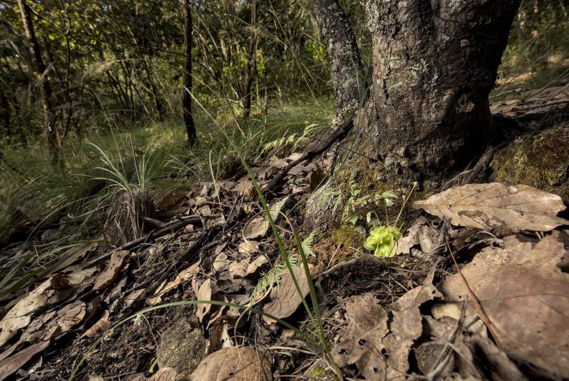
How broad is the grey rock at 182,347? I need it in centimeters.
4.7 cm
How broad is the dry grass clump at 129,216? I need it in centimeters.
11.3 cm
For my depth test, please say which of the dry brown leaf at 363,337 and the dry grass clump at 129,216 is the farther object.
the dry grass clump
